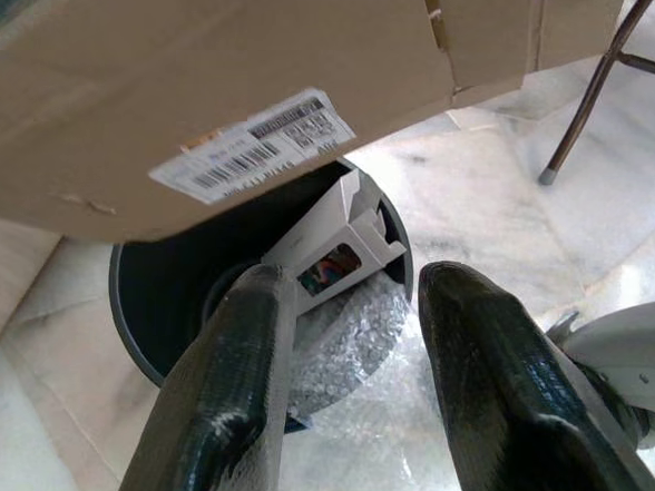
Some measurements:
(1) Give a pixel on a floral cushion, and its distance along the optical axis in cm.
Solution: no floral cushion visible
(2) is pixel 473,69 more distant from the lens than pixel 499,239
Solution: no
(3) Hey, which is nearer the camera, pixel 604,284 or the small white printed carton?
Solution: the small white printed carton
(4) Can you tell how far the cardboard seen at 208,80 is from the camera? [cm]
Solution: roughly 20 cm
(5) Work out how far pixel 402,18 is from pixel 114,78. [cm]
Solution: roughly 12 cm
